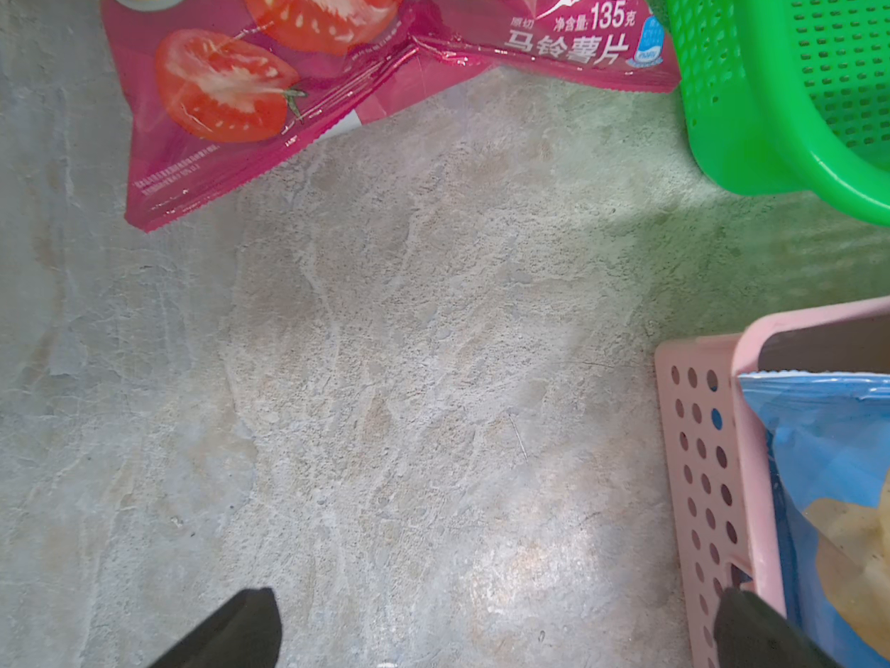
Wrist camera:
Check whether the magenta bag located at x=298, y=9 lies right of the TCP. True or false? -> False.
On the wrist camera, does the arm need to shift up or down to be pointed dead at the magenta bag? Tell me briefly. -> Needs to go up.
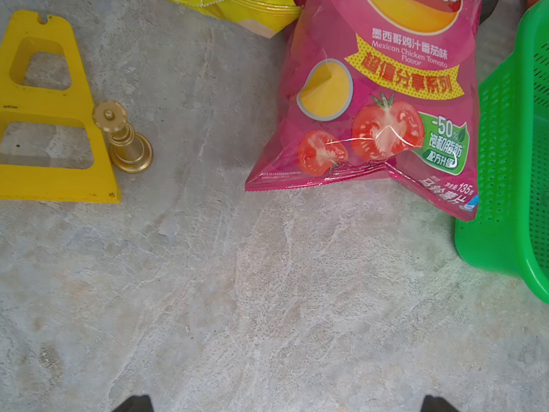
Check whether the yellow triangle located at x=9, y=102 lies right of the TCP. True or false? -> False.
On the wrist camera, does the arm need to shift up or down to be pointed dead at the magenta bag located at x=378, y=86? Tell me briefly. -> Needs to go up.
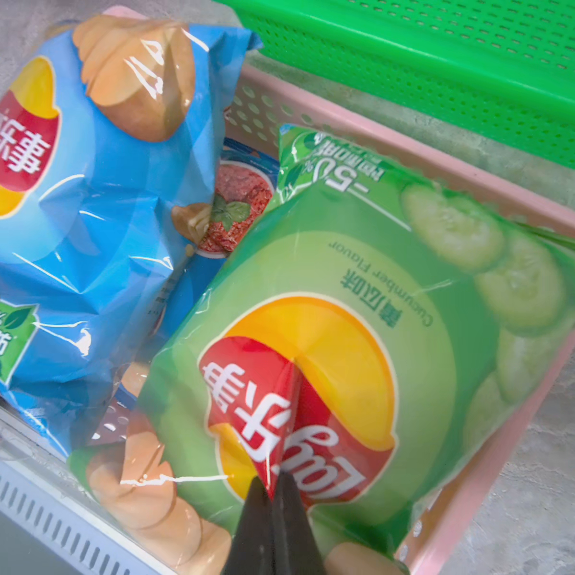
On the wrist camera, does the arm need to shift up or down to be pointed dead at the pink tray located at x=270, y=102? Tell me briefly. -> Needs to go up.
